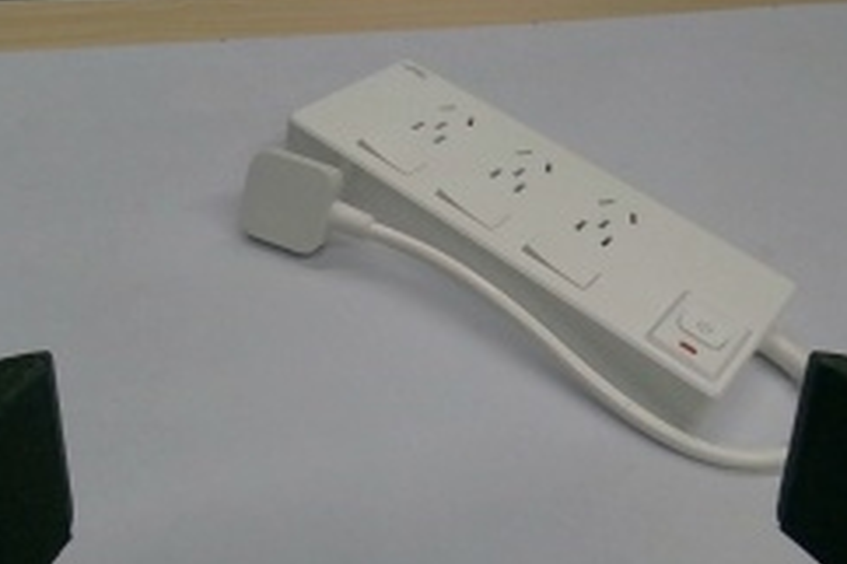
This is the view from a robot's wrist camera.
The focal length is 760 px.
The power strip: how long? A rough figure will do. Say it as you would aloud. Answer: two hundred ten millimetres
